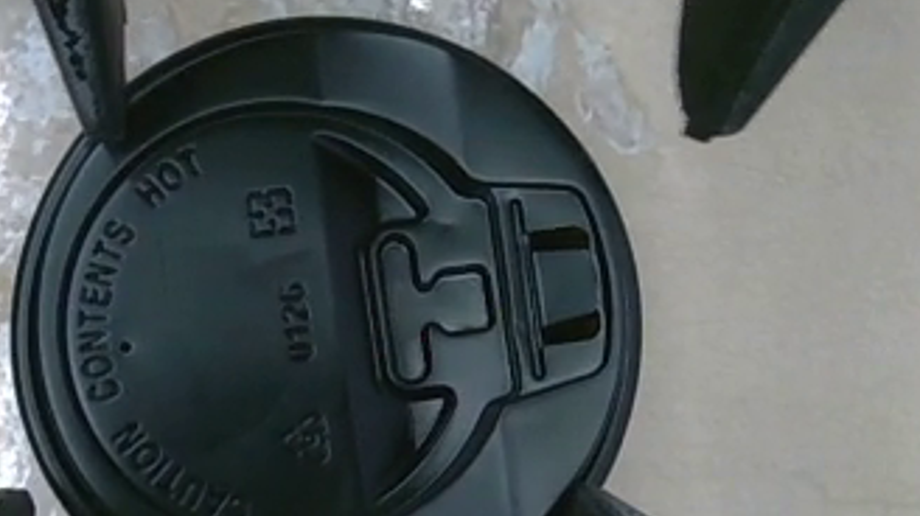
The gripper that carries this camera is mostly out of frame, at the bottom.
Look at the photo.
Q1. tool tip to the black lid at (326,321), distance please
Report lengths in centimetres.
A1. That's about 2.6 cm.

